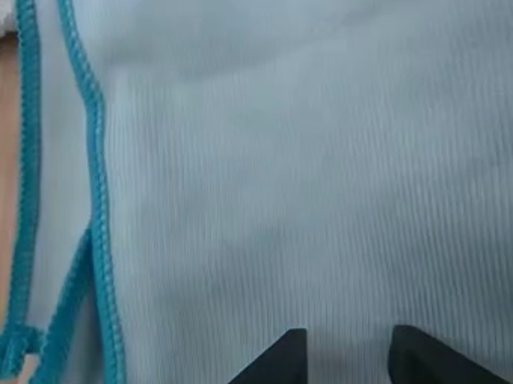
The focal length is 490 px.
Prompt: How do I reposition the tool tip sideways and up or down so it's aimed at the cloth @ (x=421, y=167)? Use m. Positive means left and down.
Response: -0.015, -0.039

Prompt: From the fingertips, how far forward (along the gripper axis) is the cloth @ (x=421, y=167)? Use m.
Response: 0.007

